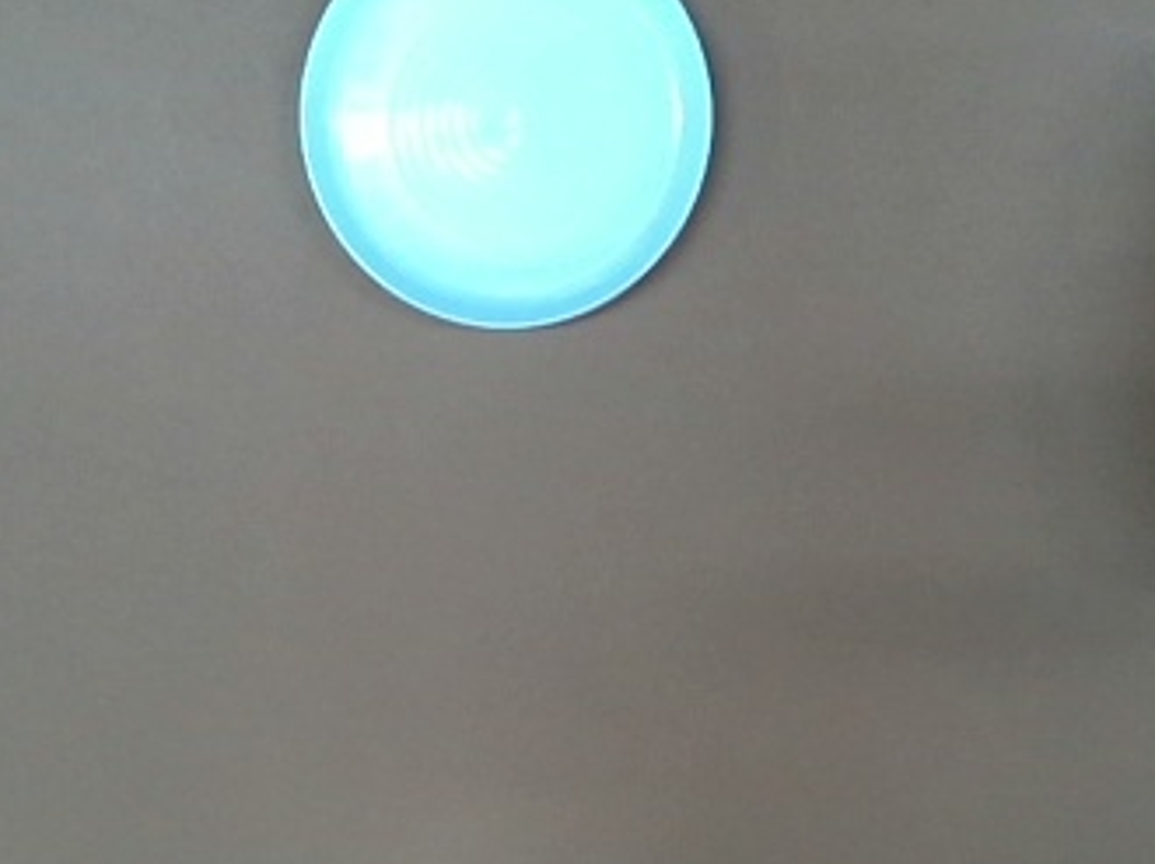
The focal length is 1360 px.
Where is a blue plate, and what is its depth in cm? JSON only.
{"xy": [502, 117], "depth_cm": 61.6}
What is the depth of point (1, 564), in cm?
67.5
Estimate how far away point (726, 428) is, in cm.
65.0
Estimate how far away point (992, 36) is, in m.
0.61
